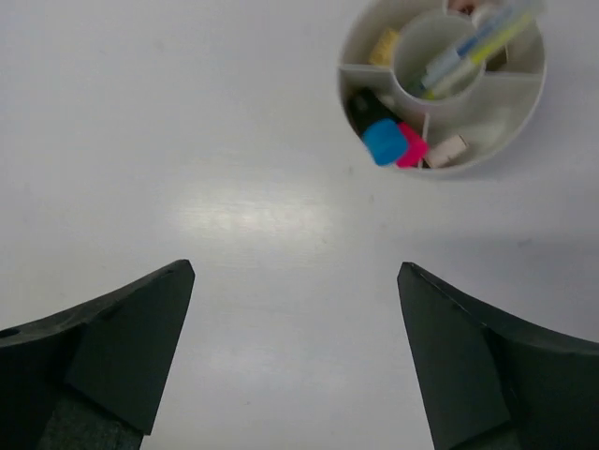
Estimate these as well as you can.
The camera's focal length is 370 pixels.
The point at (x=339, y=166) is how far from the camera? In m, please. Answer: Depth: 0.393m.
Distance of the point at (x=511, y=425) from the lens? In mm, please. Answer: 69mm from the camera.
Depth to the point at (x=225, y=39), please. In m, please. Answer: 0.426m from the camera.
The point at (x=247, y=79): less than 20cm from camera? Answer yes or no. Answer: No.
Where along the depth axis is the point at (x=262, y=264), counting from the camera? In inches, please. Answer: Its depth is about 16.3in.
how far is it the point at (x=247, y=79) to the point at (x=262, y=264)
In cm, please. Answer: About 21.2cm apart.
